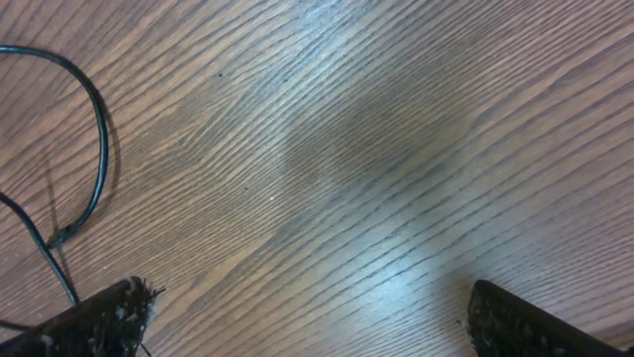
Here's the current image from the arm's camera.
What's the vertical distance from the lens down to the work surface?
About 210 millimeters.
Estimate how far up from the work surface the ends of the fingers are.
About 129 millimeters.
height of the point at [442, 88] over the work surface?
About 0 millimeters.
